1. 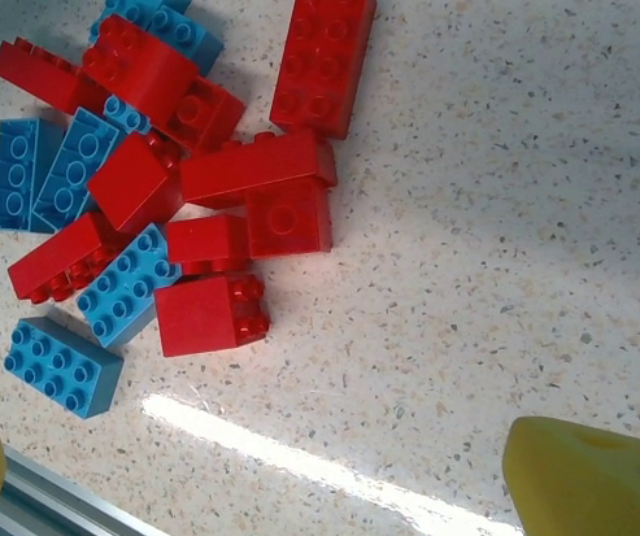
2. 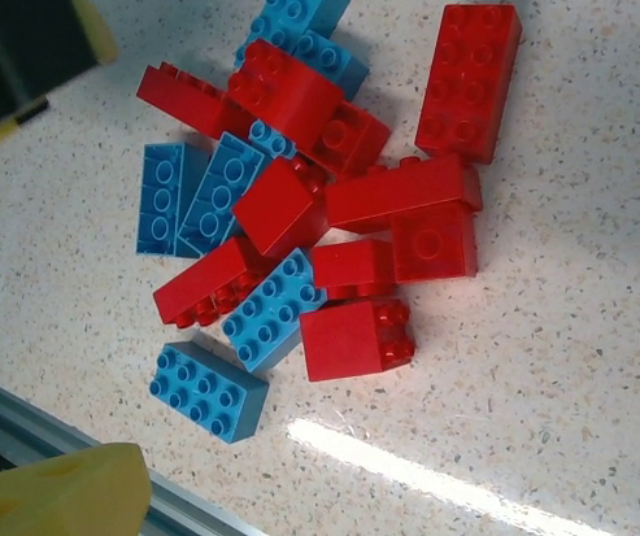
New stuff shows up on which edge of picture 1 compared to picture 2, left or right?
right
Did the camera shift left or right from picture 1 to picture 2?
left
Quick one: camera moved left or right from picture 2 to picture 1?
right
